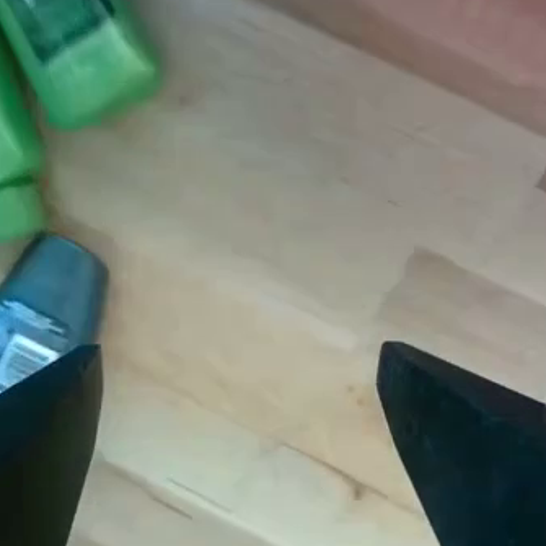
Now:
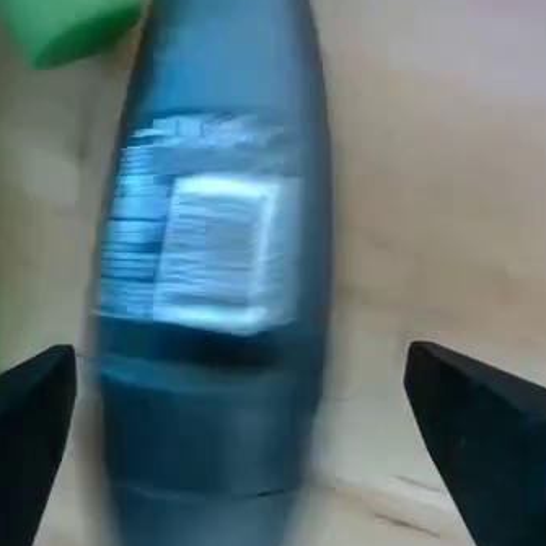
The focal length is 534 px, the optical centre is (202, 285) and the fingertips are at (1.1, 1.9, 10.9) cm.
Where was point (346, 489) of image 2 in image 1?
[137, 479]
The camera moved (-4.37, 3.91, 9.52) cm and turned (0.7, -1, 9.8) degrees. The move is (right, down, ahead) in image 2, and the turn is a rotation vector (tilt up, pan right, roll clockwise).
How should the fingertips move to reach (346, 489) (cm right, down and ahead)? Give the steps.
Same point in image 1: (137, 479)
Lens distortion: small
Without the rotation = (137, 479) rotated by (-0.7, 1, -9.8) degrees = (181, 494)
Shift in x = 181 - 346 = -165 px
Pixels from centre = 181 - 202 = -21 px
Depth = (focal length · move right - pixels from centre · move ahead) / shift = (534 · (-4.37) - (-21) · 9.52) / (-165) = (-2333.58 - (-199.92)) / (-165) = -2133.66 / (-165) = 12.9 cm
Right of the camera = (x - centre x) · depth / focal length = (346 - 202) · 12.9 / 534 = 3.5 cm
Down from the camera = (y - centre y) · depth / focal length = (489 - 285) · 12.9 / 534 = 4.9 cm
Offset = (right, down, depth) - fingertips = (3.5, 4.9, 12.9) - (1.1, 1.9, 10.9) = (2.4, 3.0, 2.0) cm
Between the fingers? no
